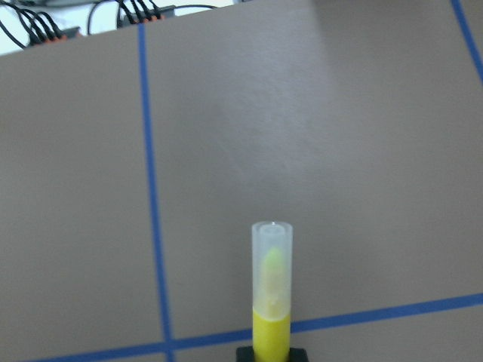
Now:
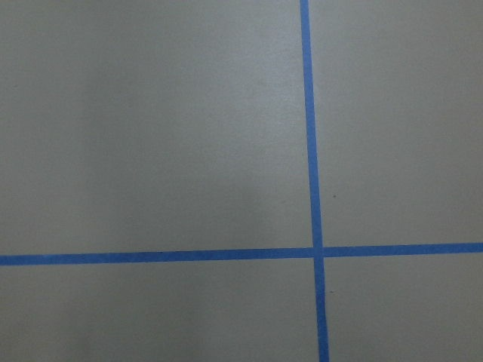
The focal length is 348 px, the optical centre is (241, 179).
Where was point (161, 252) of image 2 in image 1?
out of view
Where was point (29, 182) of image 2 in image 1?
out of view
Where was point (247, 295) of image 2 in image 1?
out of view
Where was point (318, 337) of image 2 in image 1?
out of view
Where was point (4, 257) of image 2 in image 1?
out of view
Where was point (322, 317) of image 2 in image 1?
out of view
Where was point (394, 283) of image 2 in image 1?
out of view
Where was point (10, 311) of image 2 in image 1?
out of view
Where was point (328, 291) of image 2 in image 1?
out of view
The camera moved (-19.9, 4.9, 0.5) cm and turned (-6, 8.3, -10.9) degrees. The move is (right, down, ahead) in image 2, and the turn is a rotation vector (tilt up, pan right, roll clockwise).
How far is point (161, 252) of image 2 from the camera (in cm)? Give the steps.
Match in image 1: out of view, so can't triangulate
Depth by eye: about 34.9 cm
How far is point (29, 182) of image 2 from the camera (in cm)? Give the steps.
Match in image 1: out of view, so can't triangulate
Depth by eye: about 36.0 cm
